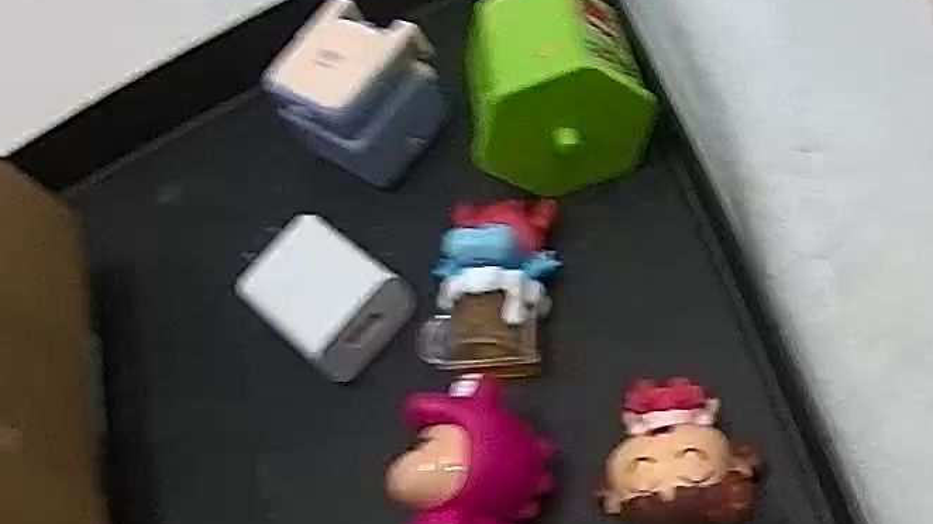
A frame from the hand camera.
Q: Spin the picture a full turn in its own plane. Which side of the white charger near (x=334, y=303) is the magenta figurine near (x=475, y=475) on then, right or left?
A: right
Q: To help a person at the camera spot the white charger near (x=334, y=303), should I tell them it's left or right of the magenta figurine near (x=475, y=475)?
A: left
